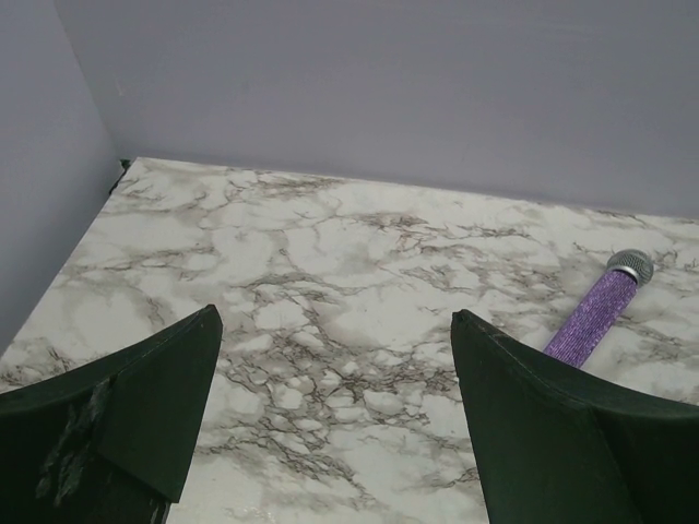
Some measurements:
Operator: In this picture, how far from the camera is the spot at pixel (x=241, y=311)?
Robot: Somewhere near 18.8 inches.
Operator: Between the spot at pixel (x=20, y=79) and the spot at pixel (x=283, y=155), what's closest to the camera?
Robot: The spot at pixel (x=20, y=79), it seems.
Operator: Please estimate how far the spot at pixel (x=283, y=155) lies from the spot at pixel (x=260, y=18).
Robot: Roughly 7.3 inches.
Operator: Estimate how far from the lens the spot at pixel (x=232, y=336) is.
Robot: 18.0 inches or so.
Operator: What's the z-distance of the spot at pixel (x=544, y=64) from the camera?
Robot: I'd estimate 19.8 inches.
